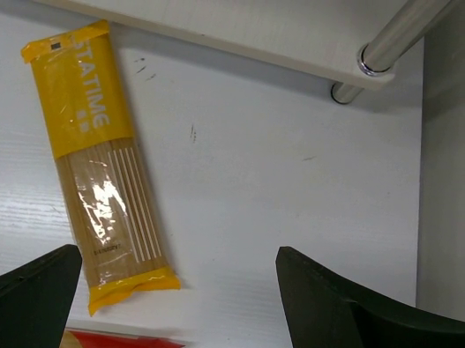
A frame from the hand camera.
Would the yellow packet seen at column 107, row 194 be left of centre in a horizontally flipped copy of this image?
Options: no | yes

no

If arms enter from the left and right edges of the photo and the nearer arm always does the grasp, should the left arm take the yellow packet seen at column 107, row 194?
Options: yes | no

yes

